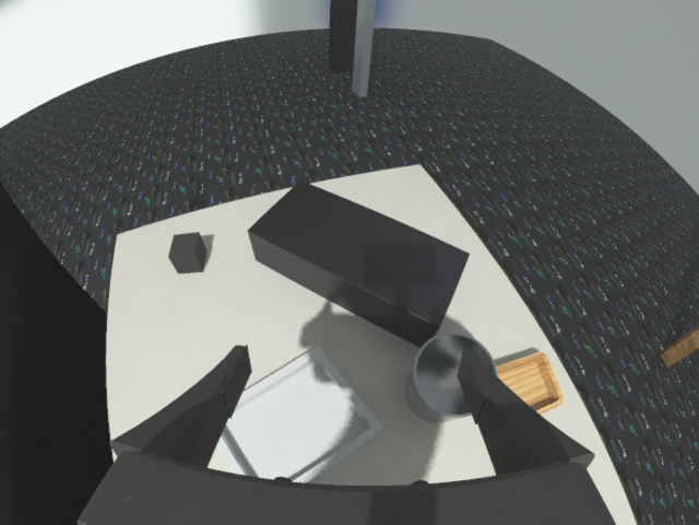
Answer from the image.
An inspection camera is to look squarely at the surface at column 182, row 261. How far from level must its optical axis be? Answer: 0 degrees
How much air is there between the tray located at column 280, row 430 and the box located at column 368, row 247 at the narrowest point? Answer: 6.5 cm
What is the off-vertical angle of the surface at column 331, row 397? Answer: 90 degrees
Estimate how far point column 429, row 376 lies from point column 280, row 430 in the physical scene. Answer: 17.1 cm
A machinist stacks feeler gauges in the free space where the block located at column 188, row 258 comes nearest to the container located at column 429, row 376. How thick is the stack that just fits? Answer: 29.1 cm
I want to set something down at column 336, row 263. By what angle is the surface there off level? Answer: 0 degrees
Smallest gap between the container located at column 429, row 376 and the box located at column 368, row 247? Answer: 0.9 cm
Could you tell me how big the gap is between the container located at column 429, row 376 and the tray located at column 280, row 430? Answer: 3.8 cm
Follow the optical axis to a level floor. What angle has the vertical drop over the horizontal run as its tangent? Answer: 53 degrees
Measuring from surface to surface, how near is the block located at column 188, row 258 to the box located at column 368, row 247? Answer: 7.4 cm
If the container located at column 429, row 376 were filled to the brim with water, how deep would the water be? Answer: 6.3 cm
